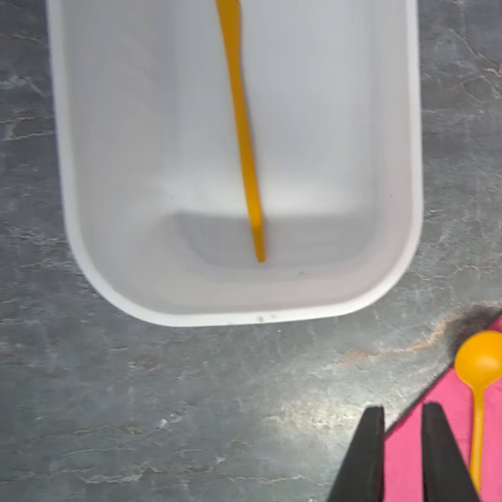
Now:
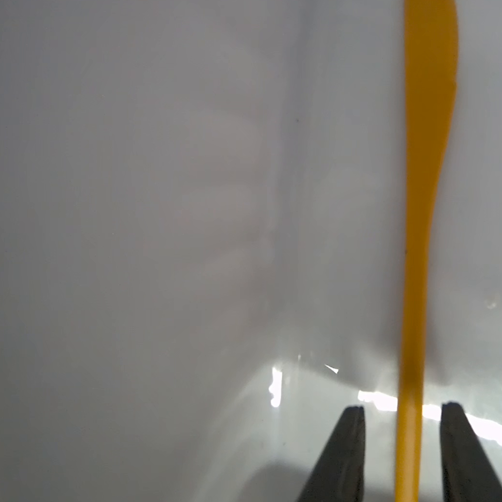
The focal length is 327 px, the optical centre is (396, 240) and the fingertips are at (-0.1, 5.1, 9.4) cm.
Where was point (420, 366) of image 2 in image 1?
[249, 146]
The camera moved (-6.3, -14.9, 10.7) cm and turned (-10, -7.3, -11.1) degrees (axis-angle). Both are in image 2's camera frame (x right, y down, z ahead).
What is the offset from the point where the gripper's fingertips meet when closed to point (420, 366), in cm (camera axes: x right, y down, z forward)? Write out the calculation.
Match in image 1: (249, 146)
Lens distortion: small
With the camera's turn undone = (249, 146) rotated by (10, 7.3, 11.1) degrees = (314, 62)
Disparity in y = 62 − 366 = -304 px
Pixels from centre = 62 − 240 = -178 px
Depth = (focal length × move down − pixels from centre × move ahead) / disparity = (327 × (-14.9) − (-178) × 10.7) / (-304) = (-4872.3 − (-1904.6)) / (-304) = -2967.7 / (-304) = 9.8 cm
Right of the camera ≈ 0.7 cm
Down from the camera ≈ 3.5 cm
From the fingertips = (right, down, depth) − fingertips = (0.7, 3.5, 9.8) − (-0.1, 5.1, 9.4) = (0.8, -1.6, 0.4) cm
Is that point where the fingertips would close? maybe
